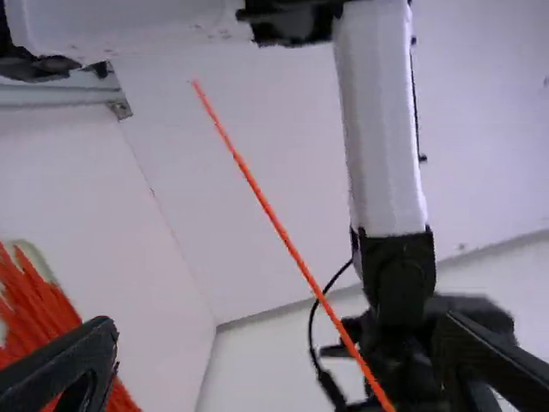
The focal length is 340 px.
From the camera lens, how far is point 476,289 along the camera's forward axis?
807 mm

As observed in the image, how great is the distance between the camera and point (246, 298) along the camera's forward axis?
95.2 cm

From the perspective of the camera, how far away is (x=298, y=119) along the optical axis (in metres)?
0.792

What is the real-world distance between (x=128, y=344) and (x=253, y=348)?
38.5 centimetres

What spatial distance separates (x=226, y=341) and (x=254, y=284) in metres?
0.177

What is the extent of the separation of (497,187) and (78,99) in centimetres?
95.5

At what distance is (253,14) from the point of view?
0.850 feet

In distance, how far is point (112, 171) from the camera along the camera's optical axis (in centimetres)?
69.5

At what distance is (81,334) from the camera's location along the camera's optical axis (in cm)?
8.0

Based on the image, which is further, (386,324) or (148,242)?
(148,242)

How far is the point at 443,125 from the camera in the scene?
0.796 meters

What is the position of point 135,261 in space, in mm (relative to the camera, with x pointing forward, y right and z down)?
(675, -281, 103)

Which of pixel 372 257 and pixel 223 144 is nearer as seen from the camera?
pixel 372 257

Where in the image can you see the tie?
[274,221]

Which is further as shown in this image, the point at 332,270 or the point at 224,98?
the point at 332,270

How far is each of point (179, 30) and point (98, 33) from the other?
0.064 meters

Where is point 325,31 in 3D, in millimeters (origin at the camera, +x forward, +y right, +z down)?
(286, 43, -153)

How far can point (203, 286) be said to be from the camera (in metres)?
0.936
